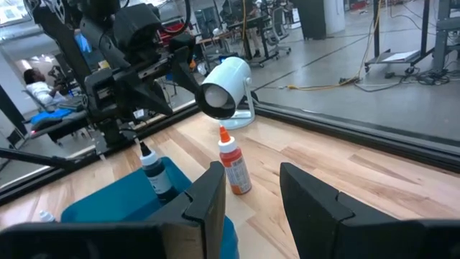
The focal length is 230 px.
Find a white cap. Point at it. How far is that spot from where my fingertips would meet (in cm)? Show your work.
Where the fingertips would meet: pixel (253, 170), depth ≈ 10.9 cm
White cap: pixel (227, 147), depth ≈ 35.5 cm
Ahead = object depth − fingertip depth = 35.5 − 10.9 = 24.6 cm
Right of the fingertips ≈ -1.6 cm
Down from the fingertips ≈ 0.6 cm
Total distance = √(ahead² + right² + down²) = √(24.6² + (-1.6)² + 0.6²) = 24.7 cm
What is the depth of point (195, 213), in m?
0.062
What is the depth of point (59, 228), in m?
0.036
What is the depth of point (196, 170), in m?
0.498
